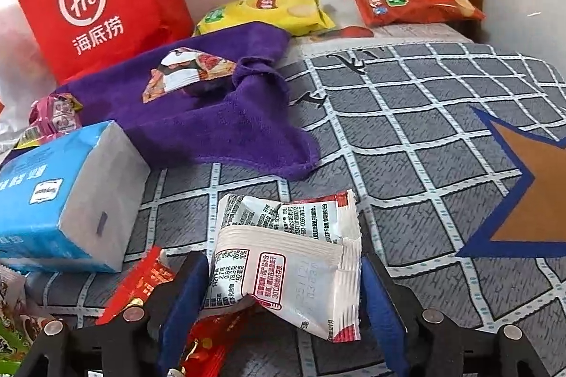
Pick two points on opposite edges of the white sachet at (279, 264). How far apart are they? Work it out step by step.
True size ≈ 5.8 cm
Endpoints: (211, 264), (361, 266)
Size in the image = sqrt((361 - 211)^2 + (266 - 264)^2) = 150 px
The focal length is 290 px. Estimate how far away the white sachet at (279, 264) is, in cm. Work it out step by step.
Depth = focal length * true size / size in the image = 290 * 5.8 / 150 = 11.2 cm
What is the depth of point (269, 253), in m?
0.105
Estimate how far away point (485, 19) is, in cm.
35.1
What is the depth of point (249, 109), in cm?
16.9
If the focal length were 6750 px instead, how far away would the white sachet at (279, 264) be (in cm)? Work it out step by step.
Depth = focal length * true size / size in the image = 6750 * 5.8 / 150 = 261.0 cm
